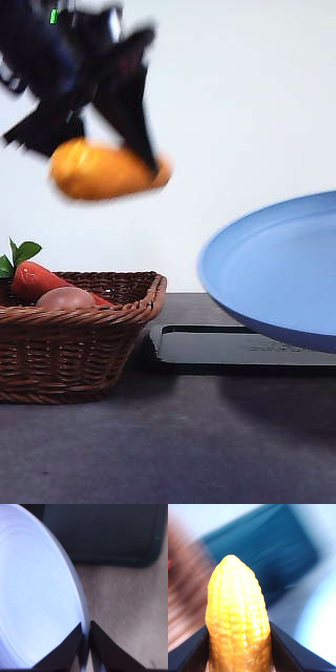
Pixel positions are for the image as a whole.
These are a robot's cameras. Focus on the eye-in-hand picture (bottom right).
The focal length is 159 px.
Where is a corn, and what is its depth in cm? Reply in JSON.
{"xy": [238, 623], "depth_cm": 9.6}
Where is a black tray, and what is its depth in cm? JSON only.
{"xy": [265, 556], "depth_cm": 32.1}
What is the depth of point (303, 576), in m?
0.343
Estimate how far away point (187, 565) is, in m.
0.215
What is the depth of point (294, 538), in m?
0.352
